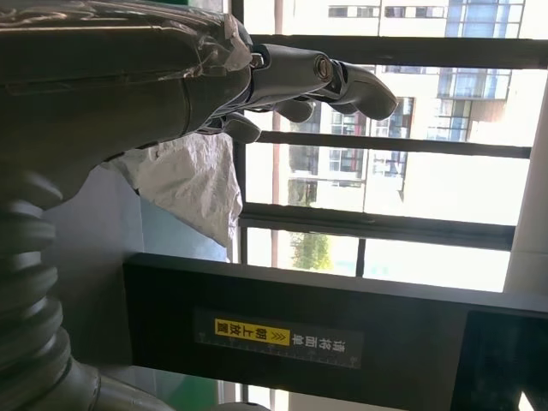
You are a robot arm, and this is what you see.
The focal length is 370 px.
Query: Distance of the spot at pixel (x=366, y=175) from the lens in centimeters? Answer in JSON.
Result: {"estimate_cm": 203}
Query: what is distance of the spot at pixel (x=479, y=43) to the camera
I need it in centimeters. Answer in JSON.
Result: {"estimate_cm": 167}
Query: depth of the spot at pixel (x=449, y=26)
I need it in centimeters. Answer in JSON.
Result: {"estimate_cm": 174}
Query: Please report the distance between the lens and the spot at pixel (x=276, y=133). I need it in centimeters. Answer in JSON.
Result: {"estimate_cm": 210}
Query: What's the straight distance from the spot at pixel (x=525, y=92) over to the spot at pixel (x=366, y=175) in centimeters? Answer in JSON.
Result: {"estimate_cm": 86}
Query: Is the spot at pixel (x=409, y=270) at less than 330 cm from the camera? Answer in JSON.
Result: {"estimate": true}
